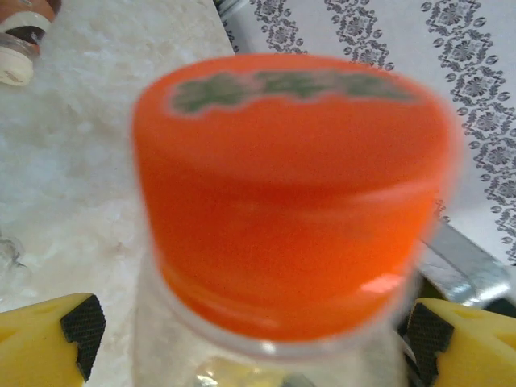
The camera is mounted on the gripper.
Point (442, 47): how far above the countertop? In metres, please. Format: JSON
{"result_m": 0.312}

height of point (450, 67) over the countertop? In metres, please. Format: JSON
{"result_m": 0.313}

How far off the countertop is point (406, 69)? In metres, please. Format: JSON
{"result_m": 0.253}

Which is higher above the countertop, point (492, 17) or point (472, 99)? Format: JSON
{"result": "point (492, 17)"}

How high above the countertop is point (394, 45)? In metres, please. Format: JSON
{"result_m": 0.249}

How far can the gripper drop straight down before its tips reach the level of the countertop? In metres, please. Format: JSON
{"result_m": 0.243}

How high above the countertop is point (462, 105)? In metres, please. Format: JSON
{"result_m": 0.312}

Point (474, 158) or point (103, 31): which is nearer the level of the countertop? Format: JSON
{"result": "point (103, 31)"}

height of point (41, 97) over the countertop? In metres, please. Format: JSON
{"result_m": 0.000}

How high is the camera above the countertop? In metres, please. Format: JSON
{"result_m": 0.306}

